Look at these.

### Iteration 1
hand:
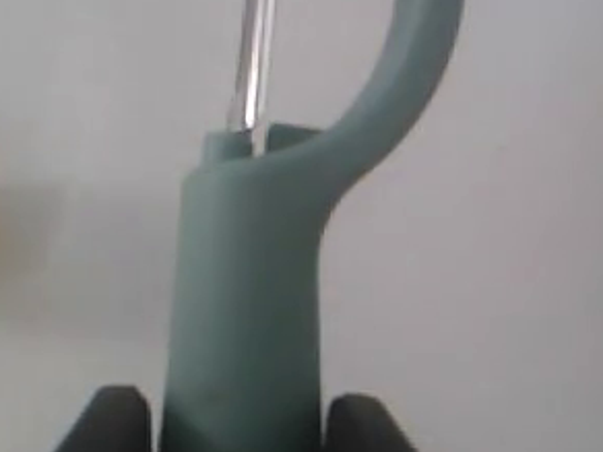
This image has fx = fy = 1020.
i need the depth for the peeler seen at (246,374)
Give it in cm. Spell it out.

eleven centimetres

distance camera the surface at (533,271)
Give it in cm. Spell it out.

forty-three centimetres

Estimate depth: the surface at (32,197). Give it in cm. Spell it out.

forty-one centimetres


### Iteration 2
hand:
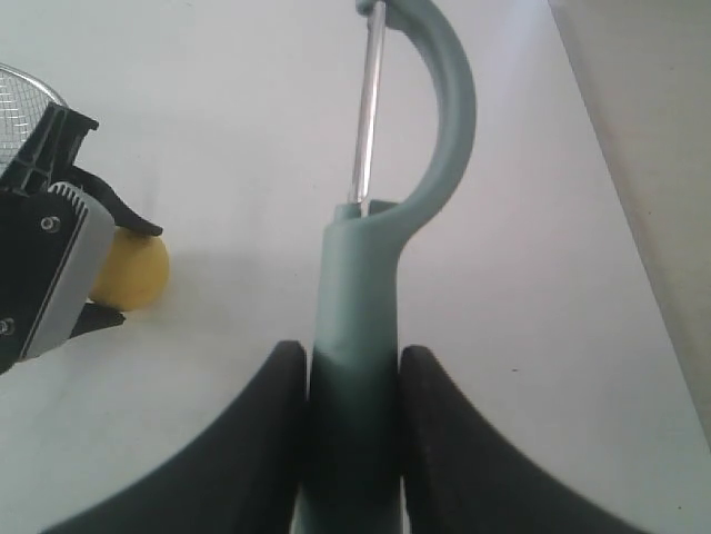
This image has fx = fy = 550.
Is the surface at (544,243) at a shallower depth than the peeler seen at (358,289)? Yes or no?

no


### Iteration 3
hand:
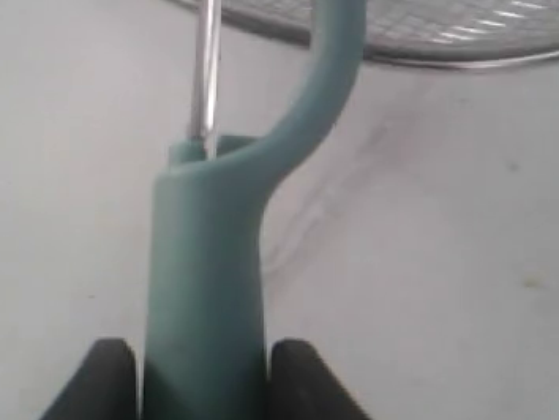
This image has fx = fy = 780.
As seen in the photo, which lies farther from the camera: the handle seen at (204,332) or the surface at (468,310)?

the surface at (468,310)


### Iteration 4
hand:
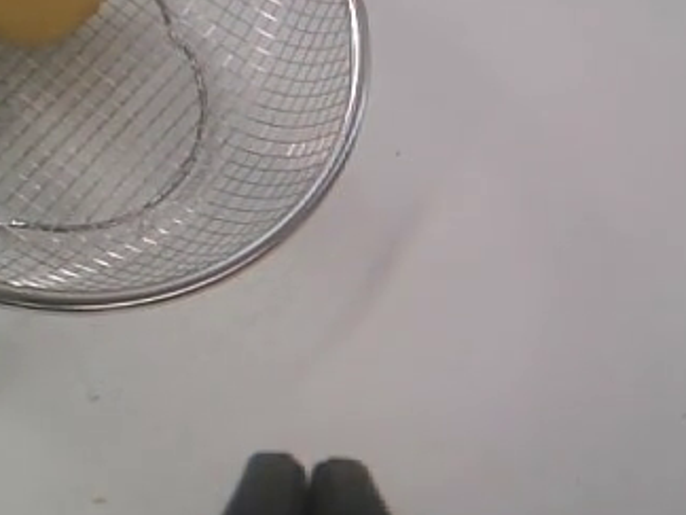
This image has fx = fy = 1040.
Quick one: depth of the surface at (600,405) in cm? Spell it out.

forty centimetres

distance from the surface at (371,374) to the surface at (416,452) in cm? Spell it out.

three centimetres

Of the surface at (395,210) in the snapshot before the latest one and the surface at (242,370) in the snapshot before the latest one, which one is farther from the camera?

the surface at (395,210) in the snapshot before the latest one

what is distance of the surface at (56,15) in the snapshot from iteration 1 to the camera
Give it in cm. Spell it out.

forty-six centimetres

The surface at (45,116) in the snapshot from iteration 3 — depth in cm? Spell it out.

twenty-six centimetres

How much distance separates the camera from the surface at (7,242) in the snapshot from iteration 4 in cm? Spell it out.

thirty-seven centimetres

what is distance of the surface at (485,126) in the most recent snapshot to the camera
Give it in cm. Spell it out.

forty-four centimetres

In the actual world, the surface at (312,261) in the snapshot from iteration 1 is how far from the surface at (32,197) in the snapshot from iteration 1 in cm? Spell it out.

thirty-one centimetres

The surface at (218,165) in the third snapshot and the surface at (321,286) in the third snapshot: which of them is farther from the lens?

the surface at (321,286) in the third snapshot

